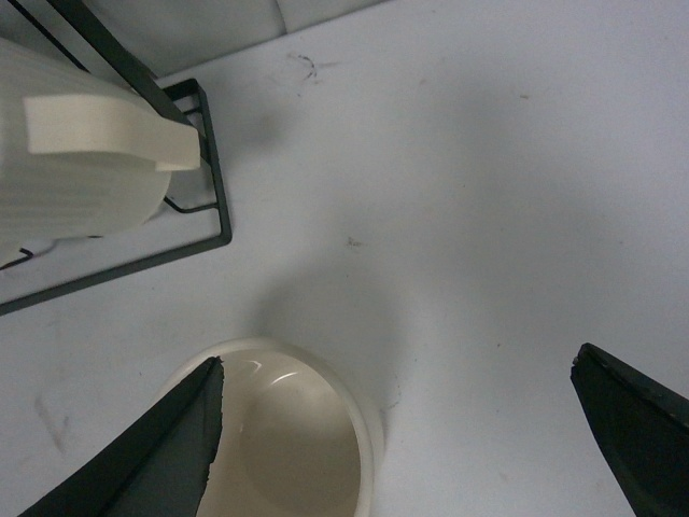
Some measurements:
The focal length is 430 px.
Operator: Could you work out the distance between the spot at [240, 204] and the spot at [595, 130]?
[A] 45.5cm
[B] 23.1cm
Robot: [B] 23.1cm
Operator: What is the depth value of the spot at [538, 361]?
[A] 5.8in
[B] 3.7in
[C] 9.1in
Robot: [C] 9.1in
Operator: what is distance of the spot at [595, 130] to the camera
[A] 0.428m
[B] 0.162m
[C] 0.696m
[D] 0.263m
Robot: [D] 0.263m
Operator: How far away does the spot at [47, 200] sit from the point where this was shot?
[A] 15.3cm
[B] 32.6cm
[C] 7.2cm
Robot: [A] 15.3cm
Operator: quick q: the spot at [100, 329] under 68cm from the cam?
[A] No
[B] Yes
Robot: [B] Yes
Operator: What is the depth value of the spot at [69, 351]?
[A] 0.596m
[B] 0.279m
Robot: [B] 0.279m
